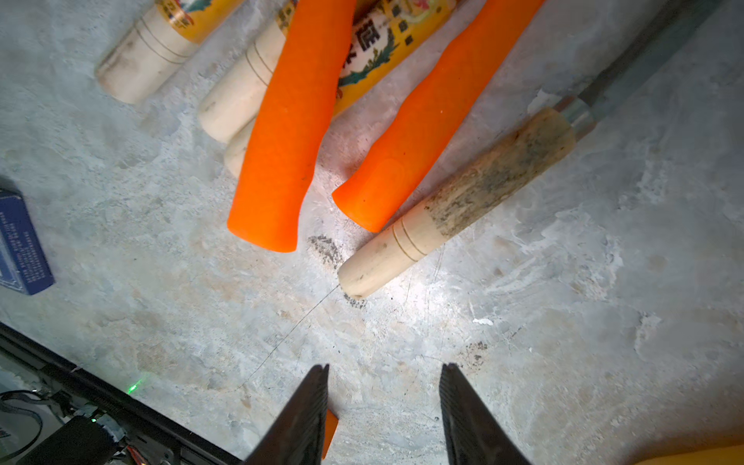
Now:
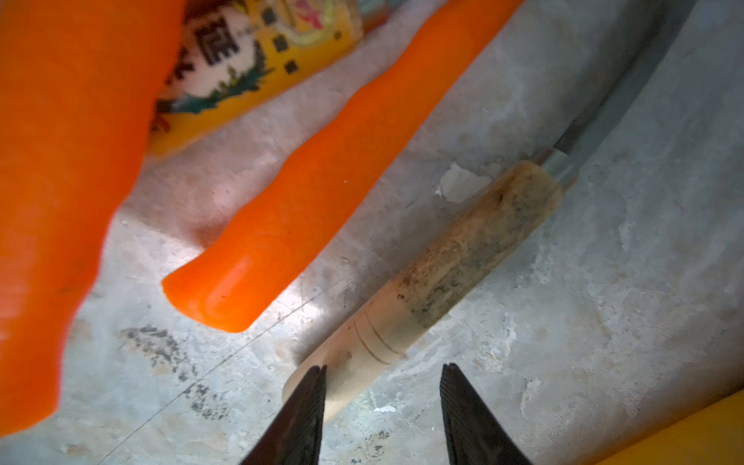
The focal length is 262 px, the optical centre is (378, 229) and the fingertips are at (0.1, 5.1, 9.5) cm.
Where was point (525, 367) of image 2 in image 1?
[638, 299]
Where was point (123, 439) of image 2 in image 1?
[307, 312]
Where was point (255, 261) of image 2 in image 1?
[384, 176]
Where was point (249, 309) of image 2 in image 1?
[380, 214]
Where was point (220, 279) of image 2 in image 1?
[362, 188]
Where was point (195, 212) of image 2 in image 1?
[348, 156]
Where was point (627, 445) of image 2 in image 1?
out of view
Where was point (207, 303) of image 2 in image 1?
[356, 205]
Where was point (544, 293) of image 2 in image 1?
[657, 216]
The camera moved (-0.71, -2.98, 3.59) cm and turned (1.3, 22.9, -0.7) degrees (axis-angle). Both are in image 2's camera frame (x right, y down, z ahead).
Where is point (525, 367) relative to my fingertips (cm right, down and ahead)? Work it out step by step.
Same point in image 1: (638, 299)
Lens distortion: small
Corrected for the turn = (638, 299) rotated by (-1.3, -22.9, 0.7) degrees = (483, 290)
Shift in y = 290 - 367 = -77 px
Pixels from centre = 290 - 229 = 61 px
Depth = (focal length * move down - pixels from centre * move ahead) / shift = (262 * (-2.98) - 61 * 3.59) / (-77) = (-780.76 - 218.99) / (-77) = -999.75 / (-77) = 13.0 cm
Right of the camera: about 7.3 cm
Down from the camera: about 6.4 cm
Offset = (right, down, depth) - fingertips = (7.3, 6.4, 13.0) - (0.1, 5.1, 9.5) = (7.2, 1.3, 3.5) cm
Would closing now pinch that exact spot? no
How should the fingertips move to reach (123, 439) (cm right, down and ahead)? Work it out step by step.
Same point in image 1: (307, 312)
Lens distortion: small
Corrected for the turn = (307, 312) rotated by (-1.3, -22.9, 0.7) degrees = (170, 337)
Shift in y = 337 - 439 = -102 px
Pixels from centre = 337 - 229 = 108 px
Depth = (focal length * move down - pixels from centre * move ahead) / shift = (262 * (-2.98) - 108 * 3.59) / (-102) = (-780.76 - 387.72) / (-102) = -1168.48 / (-102) = 11.5 cm
Right of the camera: about -11.3 cm
Down from the camera: about 8.6 cm
Offset = (right, down, depth) - fingertips = (-11.3, 8.6, 11.5) - (0.1, 5.1, 9.5) = (-11.4, 3.5, 2.0) cm
Would closing now pinch that exact spot? no
